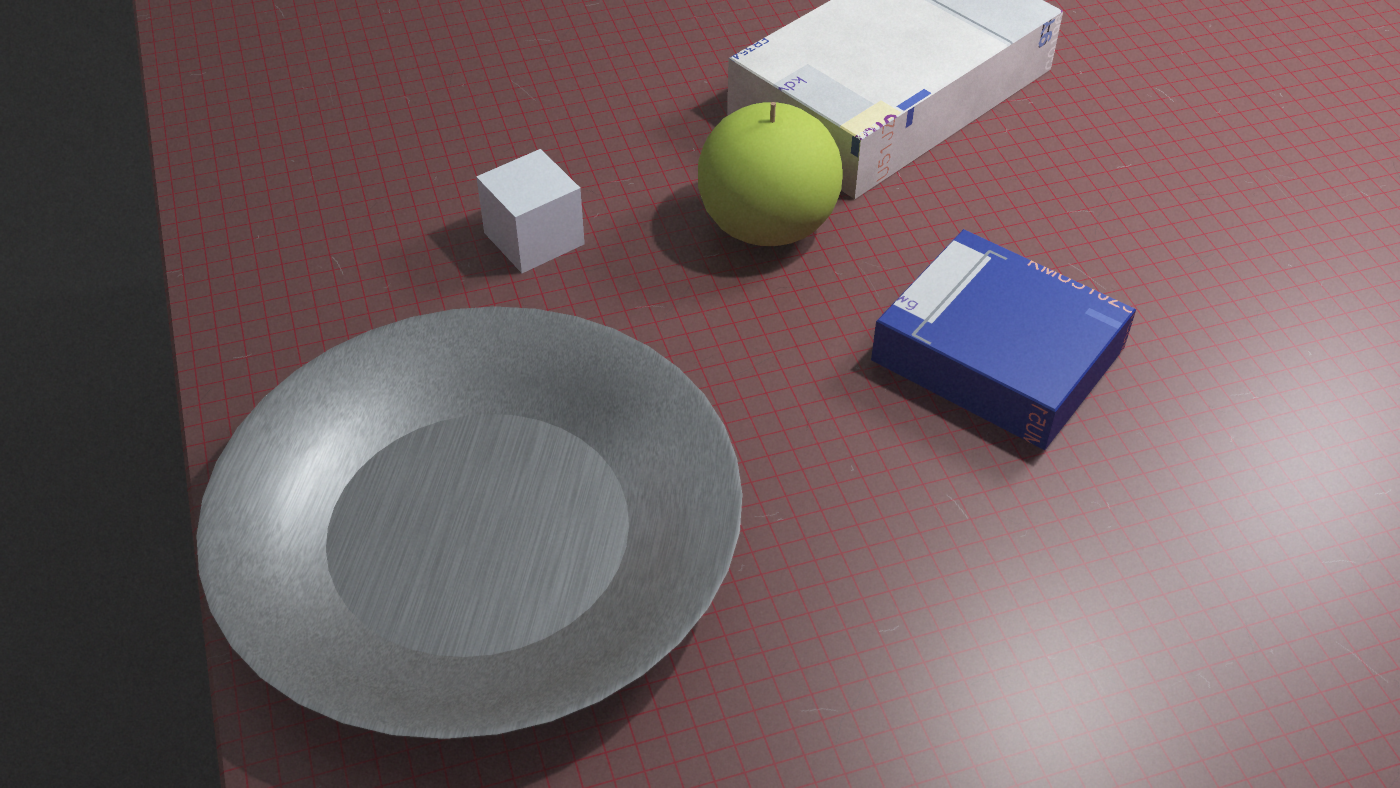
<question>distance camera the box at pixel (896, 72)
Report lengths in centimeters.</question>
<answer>77.1cm</answer>
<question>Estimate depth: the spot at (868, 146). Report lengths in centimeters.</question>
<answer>74.3cm</answer>
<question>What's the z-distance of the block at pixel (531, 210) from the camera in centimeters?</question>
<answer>70.3cm</answer>
